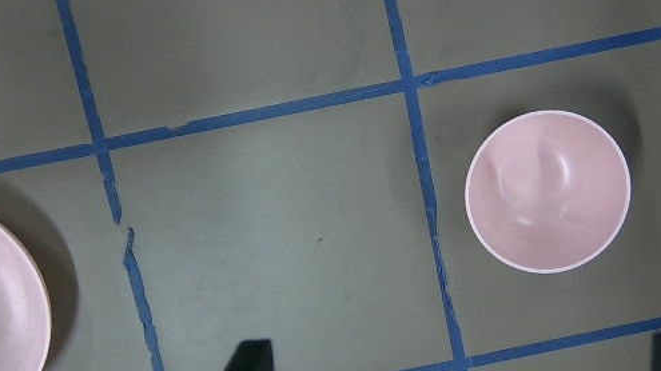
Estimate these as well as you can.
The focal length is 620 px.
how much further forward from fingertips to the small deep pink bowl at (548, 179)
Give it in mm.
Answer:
In the gripper's forward direction, the gap from the tips to the small deep pink bowl at (548, 179) measures 331 millimeters.
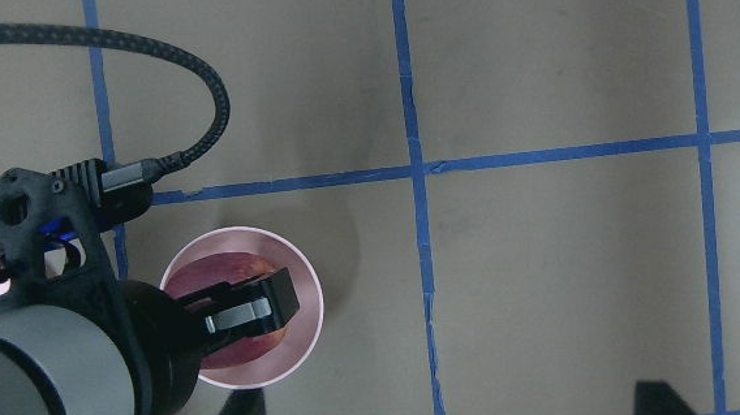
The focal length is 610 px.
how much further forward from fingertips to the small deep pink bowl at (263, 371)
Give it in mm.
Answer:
In the gripper's forward direction, the gap from the tips to the small deep pink bowl at (263, 371) measures 284 millimeters.
